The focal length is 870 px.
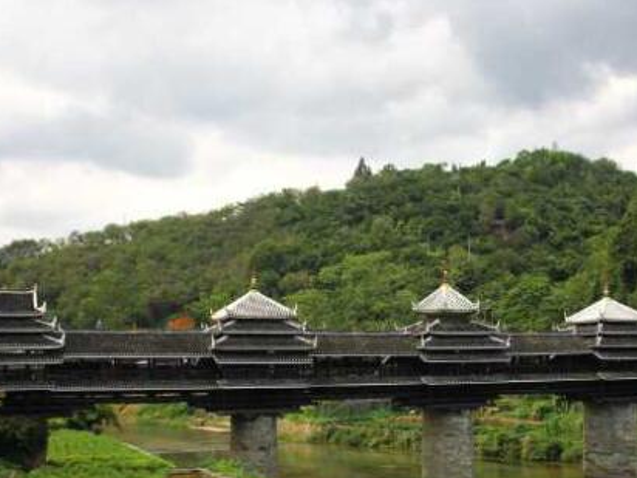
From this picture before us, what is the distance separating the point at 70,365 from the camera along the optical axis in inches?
1331

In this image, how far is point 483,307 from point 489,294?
13.1ft

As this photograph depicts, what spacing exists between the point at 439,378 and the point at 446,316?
2.85 metres

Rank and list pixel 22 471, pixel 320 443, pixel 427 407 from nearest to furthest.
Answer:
1. pixel 22 471
2. pixel 427 407
3. pixel 320 443

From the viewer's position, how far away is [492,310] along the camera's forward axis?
237ft

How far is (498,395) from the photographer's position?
38890 millimetres

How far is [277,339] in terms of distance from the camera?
35.0m

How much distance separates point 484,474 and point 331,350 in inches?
498

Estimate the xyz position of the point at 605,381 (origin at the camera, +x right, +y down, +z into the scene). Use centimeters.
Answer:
(1336, 663, 3971)

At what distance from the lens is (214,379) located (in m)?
34.8

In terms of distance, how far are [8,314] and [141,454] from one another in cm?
965

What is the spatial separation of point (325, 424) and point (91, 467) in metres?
31.2

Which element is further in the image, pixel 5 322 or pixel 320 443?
pixel 320 443

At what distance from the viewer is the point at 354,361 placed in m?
37.6

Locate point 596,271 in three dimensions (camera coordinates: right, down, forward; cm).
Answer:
(2316, 271, 7134)

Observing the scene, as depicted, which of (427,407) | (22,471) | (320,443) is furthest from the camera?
(320,443)

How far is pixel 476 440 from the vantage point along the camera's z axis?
51.5 meters

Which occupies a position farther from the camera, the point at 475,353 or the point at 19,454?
the point at 475,353

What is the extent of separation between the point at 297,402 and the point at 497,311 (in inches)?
1529

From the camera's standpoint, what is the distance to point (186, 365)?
115 ft

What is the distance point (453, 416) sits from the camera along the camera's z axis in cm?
3667

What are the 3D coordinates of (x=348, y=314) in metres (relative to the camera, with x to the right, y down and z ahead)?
(2.67, 6.69, 76.21)

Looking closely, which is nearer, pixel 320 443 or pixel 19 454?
pixel 19 454
